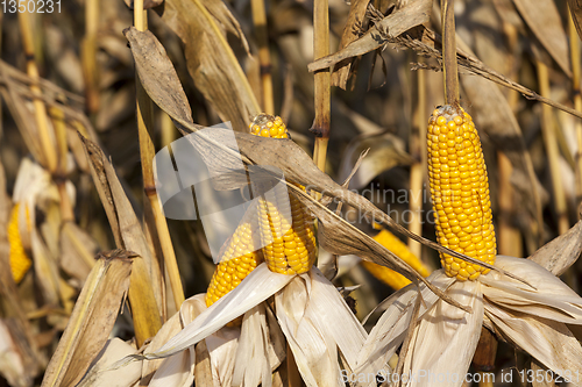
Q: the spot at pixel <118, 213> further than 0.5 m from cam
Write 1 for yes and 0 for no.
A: 1
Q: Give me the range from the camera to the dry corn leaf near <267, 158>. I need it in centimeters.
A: 61.6
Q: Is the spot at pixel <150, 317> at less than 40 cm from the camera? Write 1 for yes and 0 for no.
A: 0
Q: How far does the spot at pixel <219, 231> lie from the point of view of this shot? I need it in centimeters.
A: 84.5
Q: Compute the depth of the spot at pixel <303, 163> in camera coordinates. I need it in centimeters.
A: 60.6
